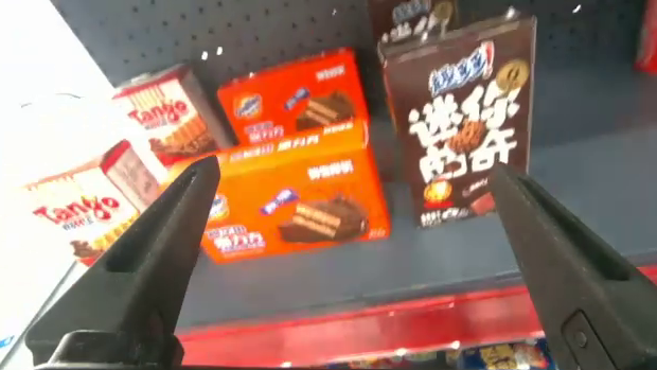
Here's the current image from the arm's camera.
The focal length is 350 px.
Which of these two is further from the camera: pixel 443,122, pixel 160,35?
A. pixel 160,35
B. pixel 443,122
A.
So how far away from us is pixel 444,117 in this picture?
A. 338 mm
B. 479 mm
C. 238 mm
D. 168 mm
C.
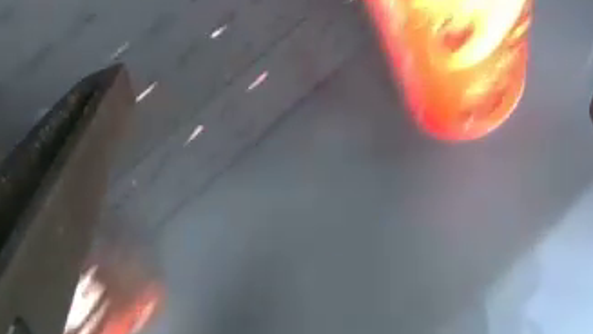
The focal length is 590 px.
Which of these two is further from the camera: pixel 38,296, pixel 436,160?
A. pixel 436,160
B. pixel 38,296
A.
So how far away from us is pixel 144,158 in this picture?
A. 1281 mm
B. 315 mm
C. 636 mm
B.
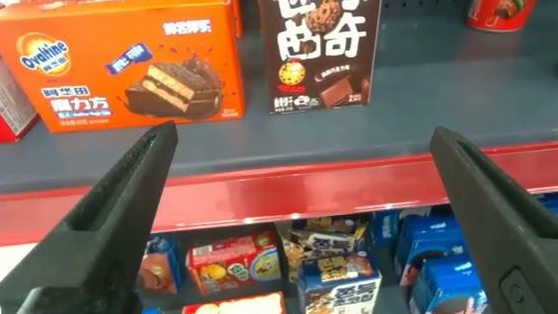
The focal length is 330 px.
Which of these two is further from the camera: pixel 364,49, pixel 496,302?
A. pixel 364,49
B. pixel 496,302
A.
So how far away from us is pixel 167,33 in this picture?
A. 126 mm
B. 65 mm
C. 244 mm
C.
